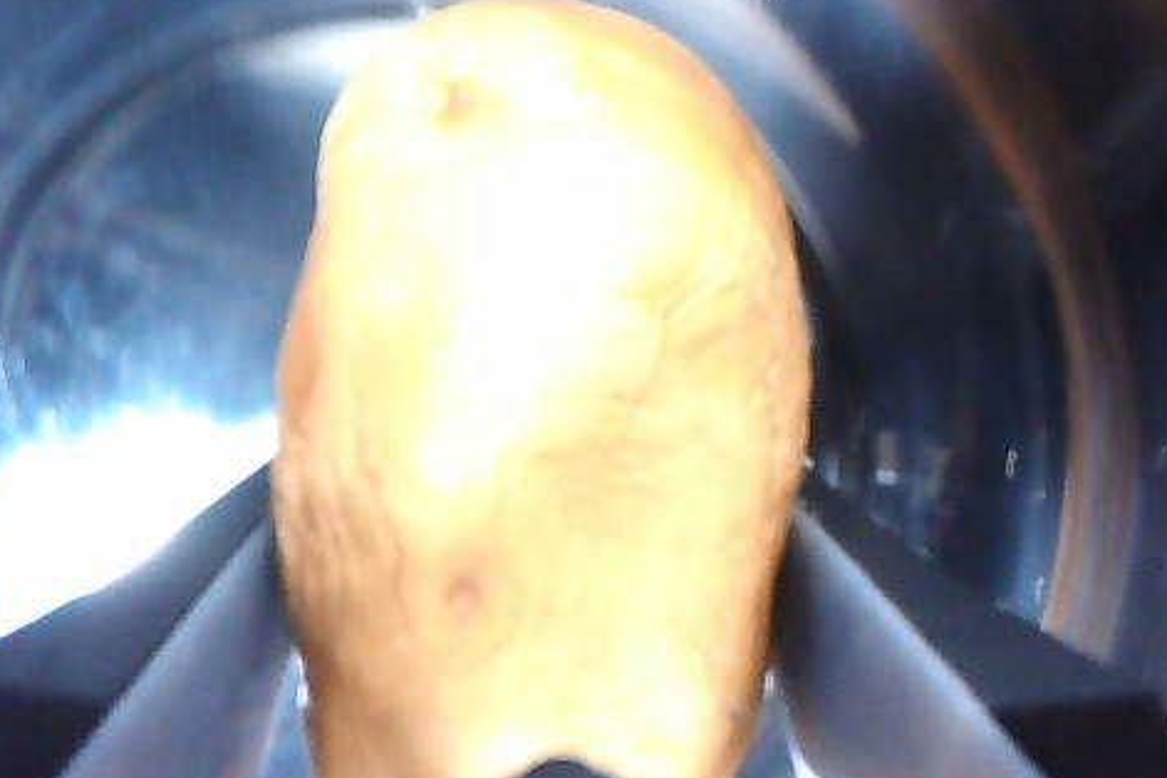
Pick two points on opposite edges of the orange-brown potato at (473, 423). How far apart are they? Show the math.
True size ≈ 4.7 cm
Edge pixels: (281, 423), (806, 423)
Size in the image = 806 - 281 = 525 px
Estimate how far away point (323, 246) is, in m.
0.097
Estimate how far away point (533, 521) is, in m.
0.086
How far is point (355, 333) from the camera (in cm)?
9.0
